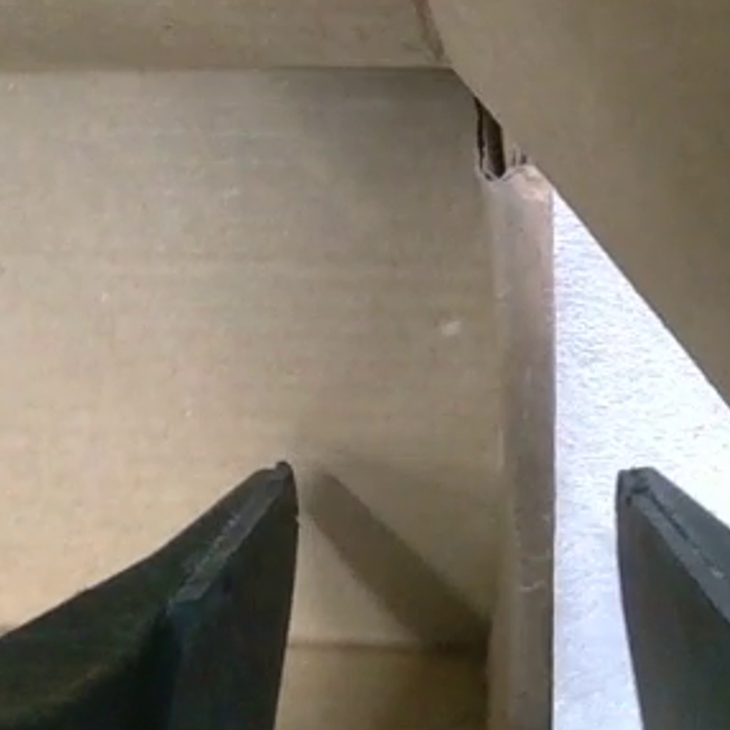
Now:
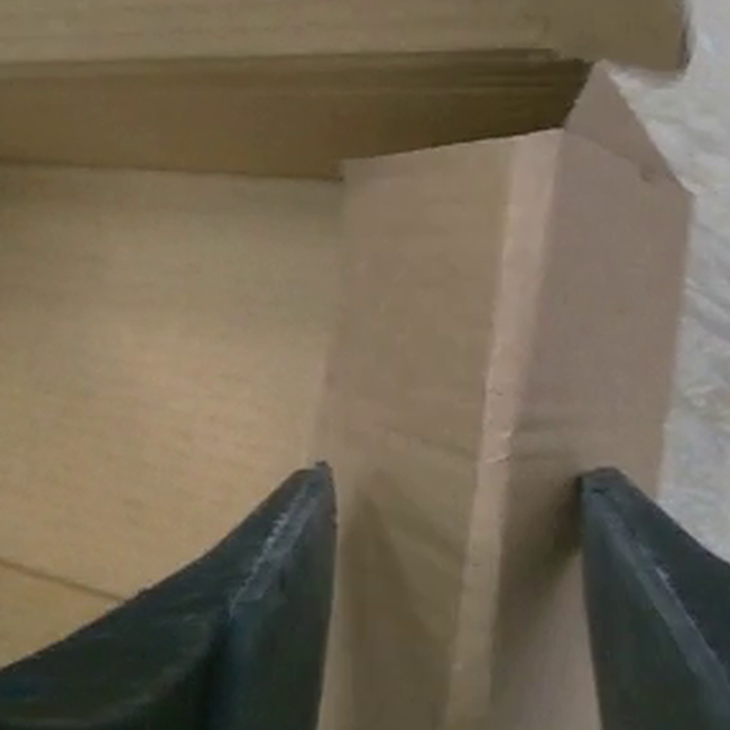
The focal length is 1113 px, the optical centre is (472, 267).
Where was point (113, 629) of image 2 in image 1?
on the gripper
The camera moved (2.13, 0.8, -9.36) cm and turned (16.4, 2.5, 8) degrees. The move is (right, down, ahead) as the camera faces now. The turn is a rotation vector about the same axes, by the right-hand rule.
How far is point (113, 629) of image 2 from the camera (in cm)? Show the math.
Match in image 1: it moves with the camera, so can't triangulate
Estimated depth ≈ 8.9 cm
